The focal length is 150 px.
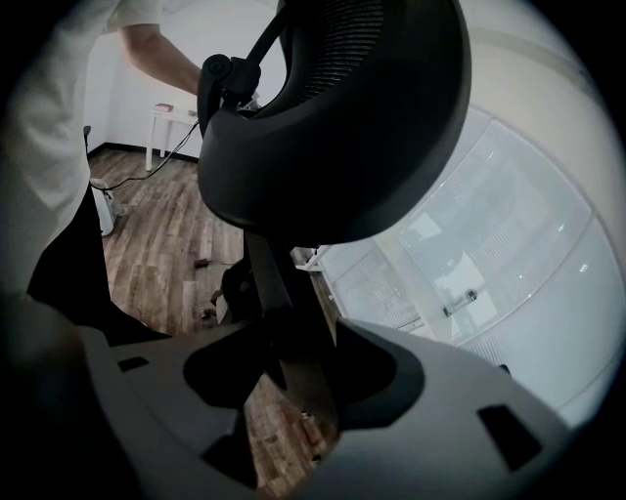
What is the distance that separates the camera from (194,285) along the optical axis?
0.879 meters

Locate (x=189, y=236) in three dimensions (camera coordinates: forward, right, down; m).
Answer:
(1.081, -1.059, -0.104)

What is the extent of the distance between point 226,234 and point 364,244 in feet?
4.452

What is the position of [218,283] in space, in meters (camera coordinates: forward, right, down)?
(1.007, -0.698, 0.267)

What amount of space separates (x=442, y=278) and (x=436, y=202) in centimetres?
58.8

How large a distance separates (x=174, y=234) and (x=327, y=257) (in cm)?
155.9

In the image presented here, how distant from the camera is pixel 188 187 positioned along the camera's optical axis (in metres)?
1.413

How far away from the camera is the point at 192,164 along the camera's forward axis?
174.7 cm

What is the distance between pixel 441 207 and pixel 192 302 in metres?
1.926

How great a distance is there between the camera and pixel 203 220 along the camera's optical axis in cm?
128.8

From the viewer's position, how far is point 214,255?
3.727 ft

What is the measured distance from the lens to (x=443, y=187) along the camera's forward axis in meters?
0.883

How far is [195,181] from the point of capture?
155.9 centimetres

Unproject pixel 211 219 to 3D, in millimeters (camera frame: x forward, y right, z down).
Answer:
(1360, -1026, -308)

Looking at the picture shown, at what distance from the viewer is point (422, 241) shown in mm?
1000

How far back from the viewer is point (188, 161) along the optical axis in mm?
1729

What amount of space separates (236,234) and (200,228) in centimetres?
36.2

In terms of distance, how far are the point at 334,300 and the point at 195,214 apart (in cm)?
174.1
